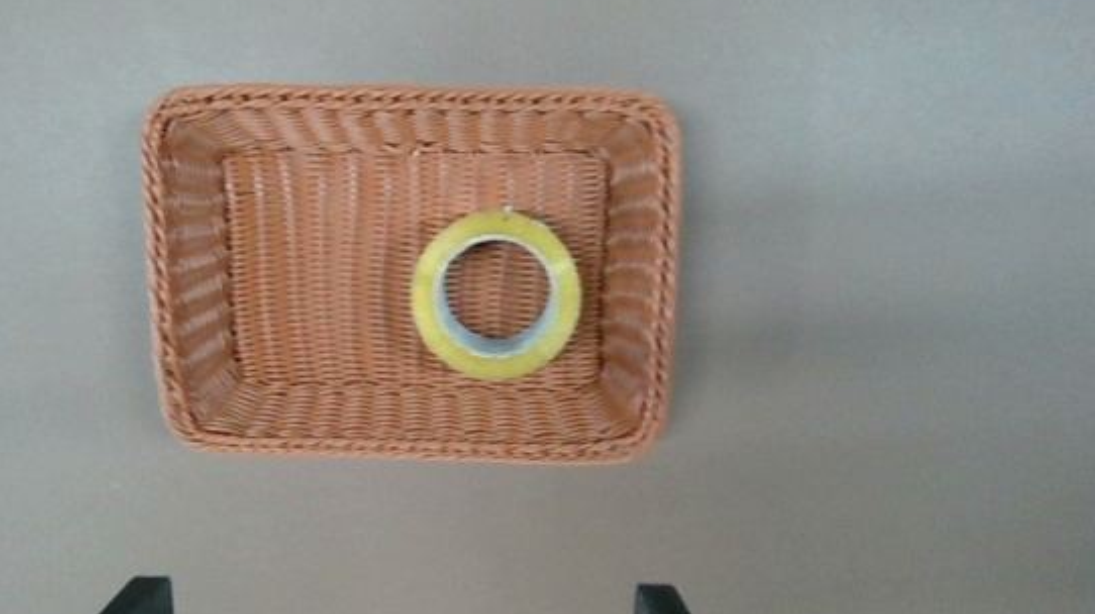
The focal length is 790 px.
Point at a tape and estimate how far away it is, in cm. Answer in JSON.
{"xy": [491, 358], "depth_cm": 53.1}
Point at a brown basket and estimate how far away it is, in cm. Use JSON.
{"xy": [297, 200], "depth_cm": 56.2}
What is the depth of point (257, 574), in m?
0.625
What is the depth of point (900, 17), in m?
0.529
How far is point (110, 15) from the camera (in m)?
0.543
